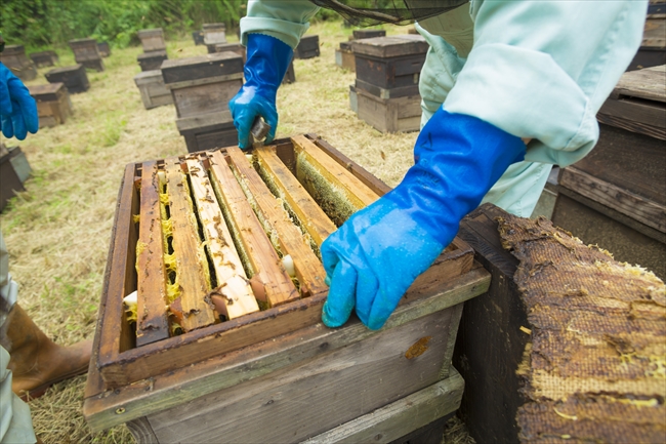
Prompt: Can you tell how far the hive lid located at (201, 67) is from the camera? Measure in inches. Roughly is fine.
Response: 91

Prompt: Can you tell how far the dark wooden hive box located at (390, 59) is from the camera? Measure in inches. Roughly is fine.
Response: 99

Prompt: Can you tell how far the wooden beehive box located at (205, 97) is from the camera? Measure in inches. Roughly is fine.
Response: 95

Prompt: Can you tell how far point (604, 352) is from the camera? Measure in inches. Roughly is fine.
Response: 29

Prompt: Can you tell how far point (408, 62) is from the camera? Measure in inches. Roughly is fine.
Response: 100

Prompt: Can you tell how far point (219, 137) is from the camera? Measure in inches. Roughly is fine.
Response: 100

